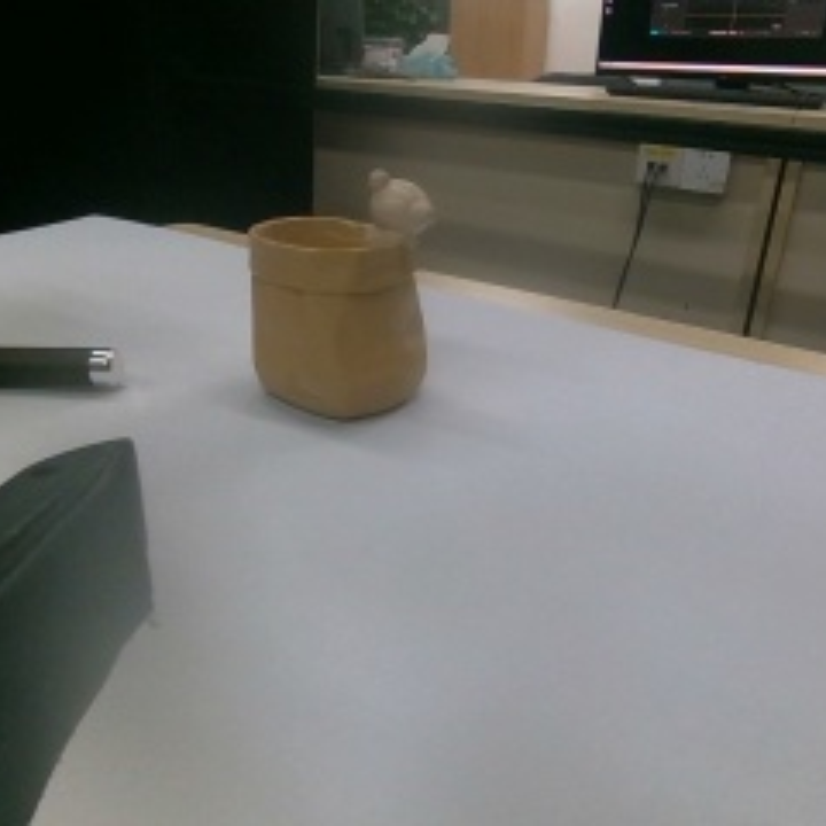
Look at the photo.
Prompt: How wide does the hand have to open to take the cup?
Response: 7.8 cm.

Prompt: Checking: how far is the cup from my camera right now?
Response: 32.8 cm.

